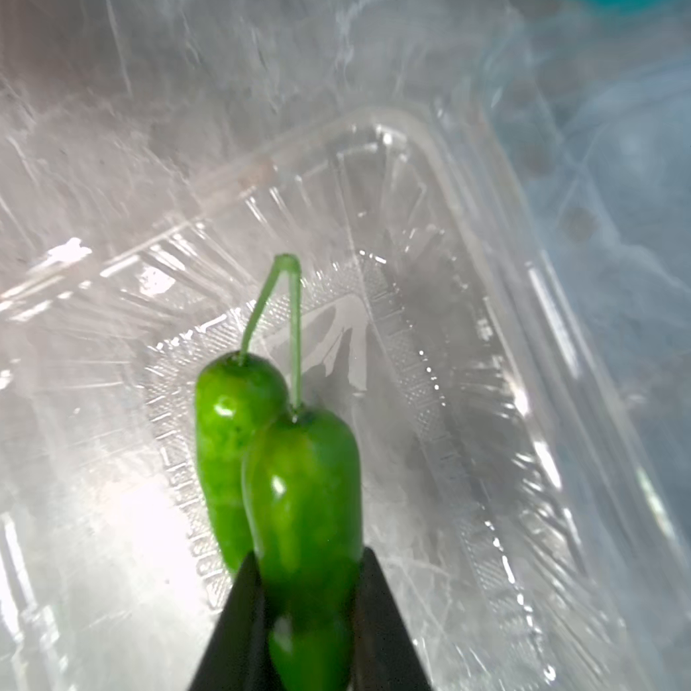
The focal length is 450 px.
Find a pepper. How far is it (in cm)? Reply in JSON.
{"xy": [293, 562], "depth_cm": 7.7}
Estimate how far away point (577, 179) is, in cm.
14.1
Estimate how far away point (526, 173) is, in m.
0.144
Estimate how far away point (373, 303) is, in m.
0.150
